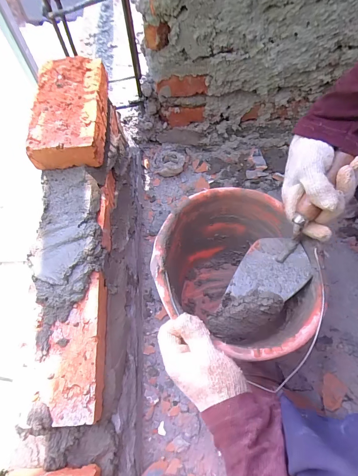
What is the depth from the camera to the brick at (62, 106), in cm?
46.1
